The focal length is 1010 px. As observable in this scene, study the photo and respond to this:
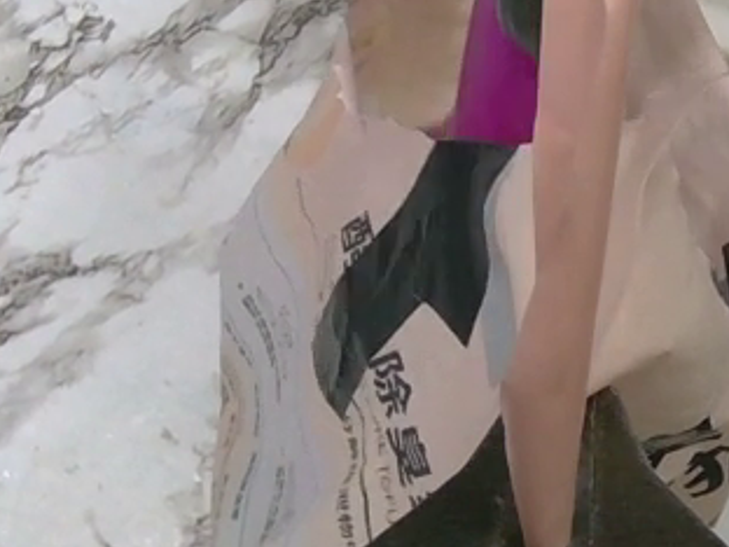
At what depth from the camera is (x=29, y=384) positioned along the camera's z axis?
38.1 centimetres

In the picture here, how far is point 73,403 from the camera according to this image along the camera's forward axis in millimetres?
379

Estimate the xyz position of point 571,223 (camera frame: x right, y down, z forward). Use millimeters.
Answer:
(19, -5, 91)

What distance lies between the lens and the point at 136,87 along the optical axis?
40.1cm

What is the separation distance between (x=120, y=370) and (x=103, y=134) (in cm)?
8.6

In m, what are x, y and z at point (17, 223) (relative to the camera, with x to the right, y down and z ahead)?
(-0.116, -0.017, 0.392)

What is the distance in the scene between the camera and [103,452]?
37.6 centimetres

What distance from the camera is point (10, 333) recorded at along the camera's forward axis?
384 millimetres

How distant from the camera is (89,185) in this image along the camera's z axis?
39.4 centimetres

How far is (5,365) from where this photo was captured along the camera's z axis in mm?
382

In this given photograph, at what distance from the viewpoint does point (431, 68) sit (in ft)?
0.67

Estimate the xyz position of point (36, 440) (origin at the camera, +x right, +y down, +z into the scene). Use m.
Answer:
(-0.106, 0.056, 0.377)

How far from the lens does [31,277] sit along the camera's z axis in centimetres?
38.8
